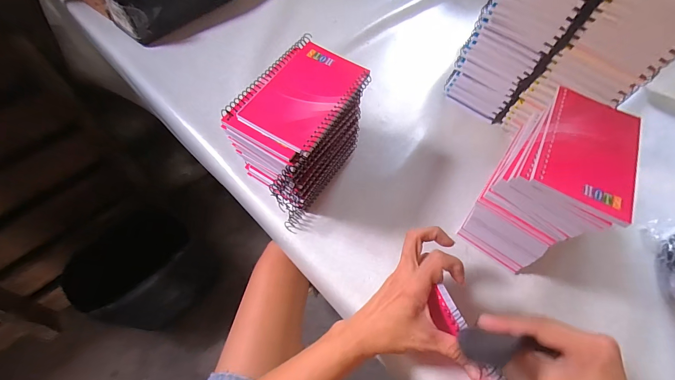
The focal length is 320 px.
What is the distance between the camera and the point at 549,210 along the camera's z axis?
28.2 cm

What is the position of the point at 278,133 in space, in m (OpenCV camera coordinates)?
(-0.056, -0.054, 0.303)

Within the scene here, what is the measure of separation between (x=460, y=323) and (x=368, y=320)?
0.269 ft

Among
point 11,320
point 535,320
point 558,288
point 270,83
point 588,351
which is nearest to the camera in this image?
point 588,351

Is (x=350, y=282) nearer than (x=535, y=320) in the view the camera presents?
No

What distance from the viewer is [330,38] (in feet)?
1.82

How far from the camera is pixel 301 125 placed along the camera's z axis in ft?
1.02

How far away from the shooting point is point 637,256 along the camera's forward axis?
1.325 feet

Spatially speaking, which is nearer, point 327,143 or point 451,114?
point 327,143

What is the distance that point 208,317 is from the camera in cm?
102.7

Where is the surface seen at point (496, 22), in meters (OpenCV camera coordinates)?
(0.193, -0.204, 0.391)

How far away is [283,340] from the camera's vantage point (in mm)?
452

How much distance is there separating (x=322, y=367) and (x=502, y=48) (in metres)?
0.42

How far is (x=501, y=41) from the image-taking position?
40.3 centimetres

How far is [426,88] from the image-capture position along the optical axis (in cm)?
52.1

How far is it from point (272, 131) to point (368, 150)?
173 millimetres

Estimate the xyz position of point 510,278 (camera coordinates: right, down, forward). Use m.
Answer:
(0.205, 0.105, 0.380)

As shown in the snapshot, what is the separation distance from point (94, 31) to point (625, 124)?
744 millimetres

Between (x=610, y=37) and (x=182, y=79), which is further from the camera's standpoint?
(x=182, y=79)

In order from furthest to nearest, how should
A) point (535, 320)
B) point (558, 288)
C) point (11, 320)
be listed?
point (11, 320) → point (558, 288) → point (535, 320)

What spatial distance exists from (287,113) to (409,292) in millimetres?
204

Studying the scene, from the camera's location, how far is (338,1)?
0.61 meters

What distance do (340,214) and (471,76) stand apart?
0.919 feet
